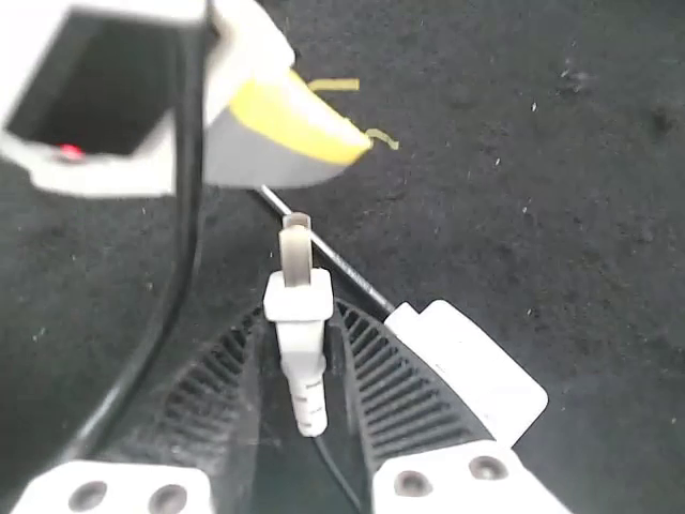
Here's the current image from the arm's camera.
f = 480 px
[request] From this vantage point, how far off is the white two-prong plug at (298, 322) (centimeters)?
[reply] Approximately 11.6cm
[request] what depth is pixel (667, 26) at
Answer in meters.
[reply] Approximately 0.287m
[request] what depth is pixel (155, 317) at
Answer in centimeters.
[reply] Approximately 17.2cm
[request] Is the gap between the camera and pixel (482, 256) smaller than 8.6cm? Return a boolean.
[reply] False
